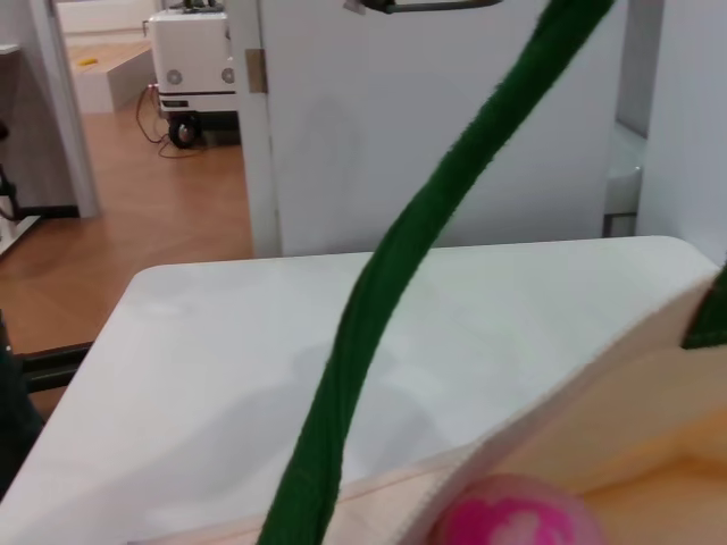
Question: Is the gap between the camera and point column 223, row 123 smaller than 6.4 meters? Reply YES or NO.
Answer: YES

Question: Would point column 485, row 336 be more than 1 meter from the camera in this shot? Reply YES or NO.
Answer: NO

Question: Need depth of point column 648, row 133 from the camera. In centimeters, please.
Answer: 74.8 centimeters

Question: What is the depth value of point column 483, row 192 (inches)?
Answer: 27.9 inches

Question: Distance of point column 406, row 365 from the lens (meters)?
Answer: 0.512 meters

